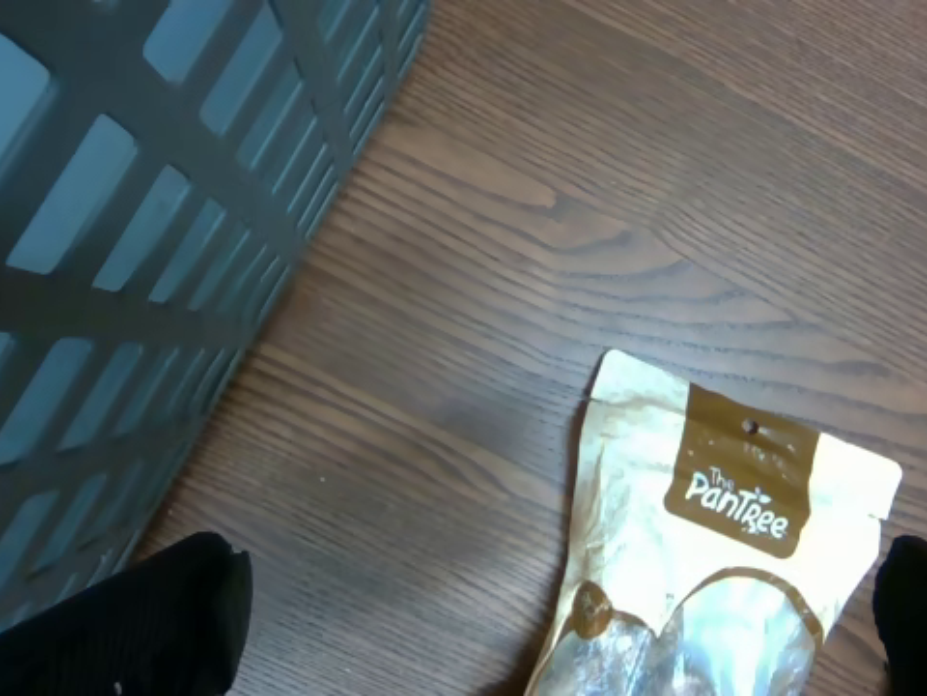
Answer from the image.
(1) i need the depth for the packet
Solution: About 27.7 centimetres.
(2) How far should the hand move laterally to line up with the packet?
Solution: Right 8.6 centimetres.
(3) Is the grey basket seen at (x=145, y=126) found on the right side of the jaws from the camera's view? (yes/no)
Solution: No.
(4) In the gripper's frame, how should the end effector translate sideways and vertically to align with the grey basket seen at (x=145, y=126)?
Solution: Left 7.1 centimetres / up 5.9 centimetres.
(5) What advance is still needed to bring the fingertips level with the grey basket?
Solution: About 4.8 centimetres.
